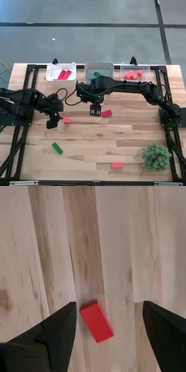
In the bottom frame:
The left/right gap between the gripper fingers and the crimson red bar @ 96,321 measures 1.0 centimetres to the left.
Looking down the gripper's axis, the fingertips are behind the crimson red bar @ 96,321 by 11.5 centimetres.
